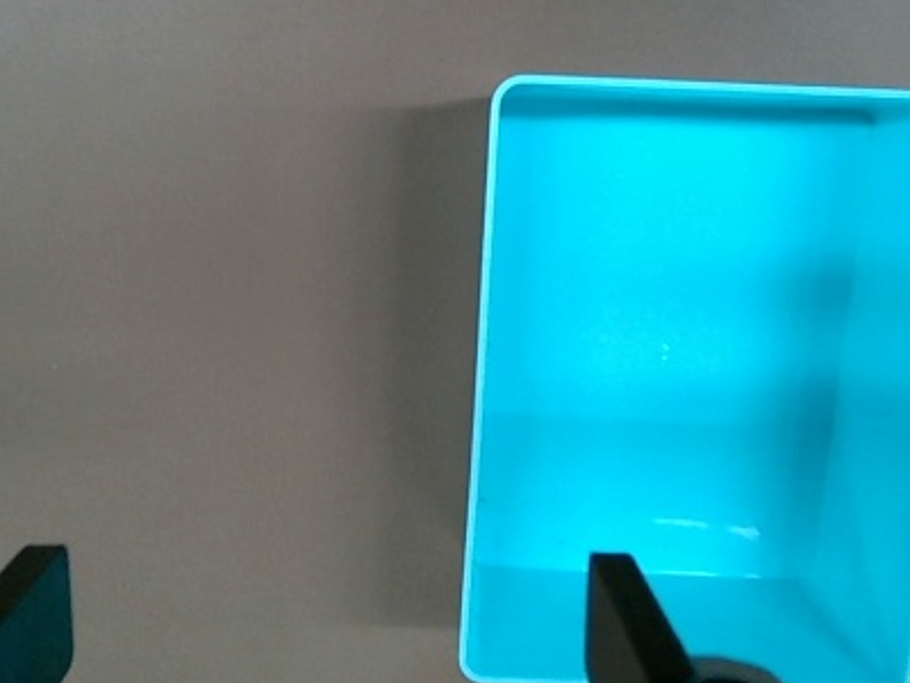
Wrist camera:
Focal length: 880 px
Relative to the gripper, how far over to the left or right is the turquoise bin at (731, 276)? Use inches. Round it. Don't use digits. right by eight inches
